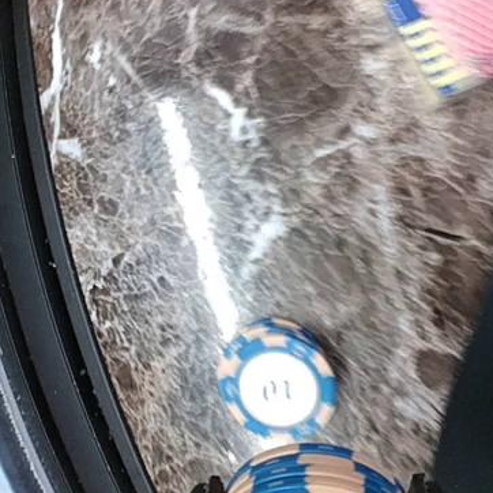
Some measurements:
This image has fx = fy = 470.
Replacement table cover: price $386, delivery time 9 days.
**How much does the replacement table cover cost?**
The replacement table cover costs $386.

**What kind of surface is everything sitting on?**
A brown and grey marble-patterned surface

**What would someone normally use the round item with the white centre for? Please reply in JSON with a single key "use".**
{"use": "placing bets in games such as poker"}

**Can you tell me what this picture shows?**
Blue and peach poker chips sit on a brown and grey marbled surface with a curved black edge at the left, and something pink, blue and yellow is partly visible in the top right corner.

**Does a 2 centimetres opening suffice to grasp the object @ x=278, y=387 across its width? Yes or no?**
no

